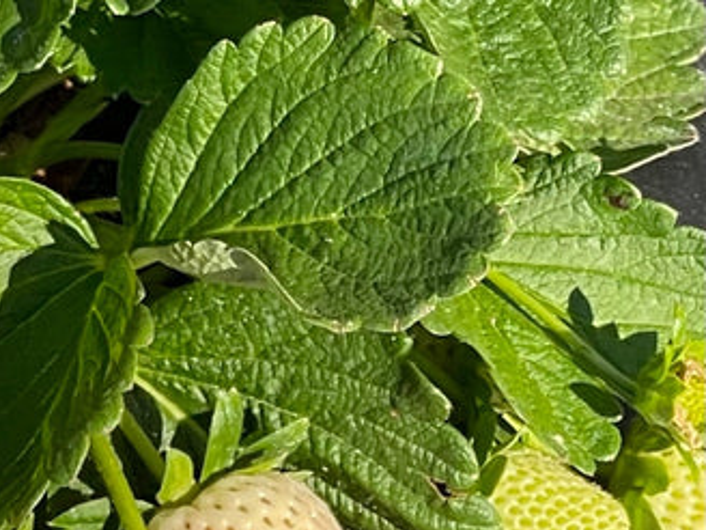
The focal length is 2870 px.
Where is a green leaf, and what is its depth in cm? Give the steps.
Location: (328, 173)
Edges: (138, 130), (500, 212)
Apparent size = sqrt((500 - 138)**2 + (212 - 130)**2) = 371 px
Actual size ~ 5.4 cm
Distance from the camera = focal length * actual size / apparent size = 2870 * 5.4 / 371 = 41.8 cm
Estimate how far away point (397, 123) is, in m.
0.421
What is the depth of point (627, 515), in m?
0.476
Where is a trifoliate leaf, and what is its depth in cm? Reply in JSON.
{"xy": [356, 466], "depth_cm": 44.5}
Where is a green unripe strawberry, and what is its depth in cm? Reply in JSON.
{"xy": [552, 518], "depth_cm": 46.6}
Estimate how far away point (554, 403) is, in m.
0.458
